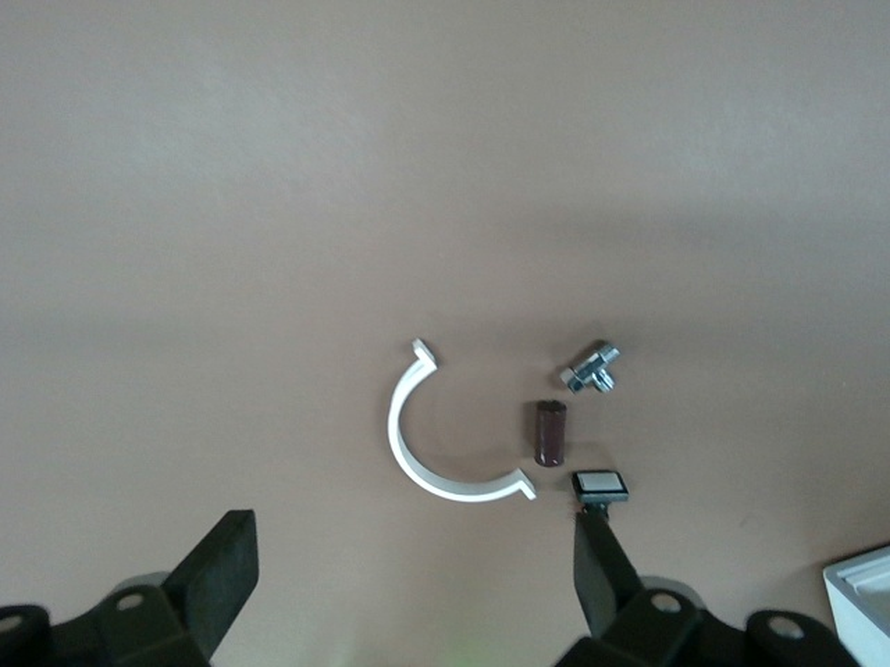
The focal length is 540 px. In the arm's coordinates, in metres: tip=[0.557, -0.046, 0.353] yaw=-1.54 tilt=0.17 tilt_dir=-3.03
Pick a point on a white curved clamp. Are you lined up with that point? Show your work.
White curved clamp: pixel (495, 489)
Where the gripper would land: (432, 309)
Gap right in the picture ~ 0.060 m
Gap up in the picture ~ -0.188 m
Picture right, in the arm's axes = (cos(yaw), sin(yaw)) = (cos(-1.54), sin(-1.54)) = (0.031, -1.000)
Picture up, in the arm's axes = (-sin(yaw), cos(yaw)) = (1.000, 0.031)
Move = gap right * picture right + gap up * picture up = 0.060 * (0.031, -1.000) + (-0.188) * (1.000, 0.031) = (-0.186, -0.066) m
Target = tip + move = (0.557, -0.046) + (-0.186, -0.066) = (0.371, -0.112) m
Length of the move = sqrt((-0.186)**2 + (-0.066)**2) = 0.197 m
Lined up (within 0.02 m)? 0.197 >= 0.02, so no
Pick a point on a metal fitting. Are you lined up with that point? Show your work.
Metal fitting: pixel (591, 374)
Where the gripper would land: (432, 309)
Gap right in the picture ~ 0.150 m
Gap up in the picture ~ -0.064 m
Picture right, in the arm's axes = (cos(yaw), sin(yaw)) = (cos(-1.54), sin(-1.54)) = (0.031, -1.000)
Picture up, in the arm's axes = (-sin(yaw), cos(yaw)) = (1.000, 0.031)
Move = gap right * picture right + gap up * picture up = 0.150 * (0.031, -1.000) + (-0.064) * (1.000, 0.031) = (-0.059, -0.152) m
Target = tip + move = (0.557, -0.046) + (-0.059, -0.152) = (0.498, -0.198) m
Length of the move = sqrt((-0.059)**2 + (-0.152)**2) = 0.163 m
Lined up (within 0.02 m)? 0.163 >= 0.02, so no
